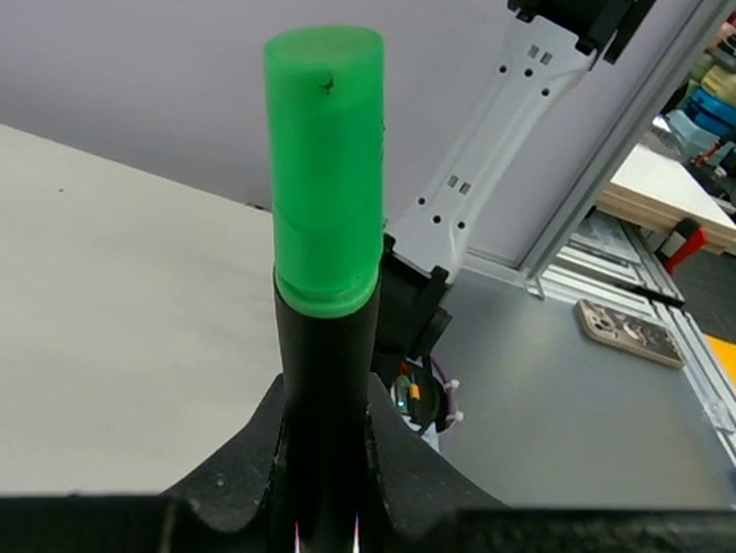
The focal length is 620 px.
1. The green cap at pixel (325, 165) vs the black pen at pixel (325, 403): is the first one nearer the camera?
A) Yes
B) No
A
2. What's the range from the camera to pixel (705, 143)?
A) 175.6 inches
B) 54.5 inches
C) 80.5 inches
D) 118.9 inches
A
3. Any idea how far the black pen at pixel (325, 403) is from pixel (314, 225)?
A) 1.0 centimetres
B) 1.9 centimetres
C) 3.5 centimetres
C
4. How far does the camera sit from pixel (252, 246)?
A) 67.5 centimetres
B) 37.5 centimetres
A
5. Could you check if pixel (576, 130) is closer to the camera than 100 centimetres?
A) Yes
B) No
A
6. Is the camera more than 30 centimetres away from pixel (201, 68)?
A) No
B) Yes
B
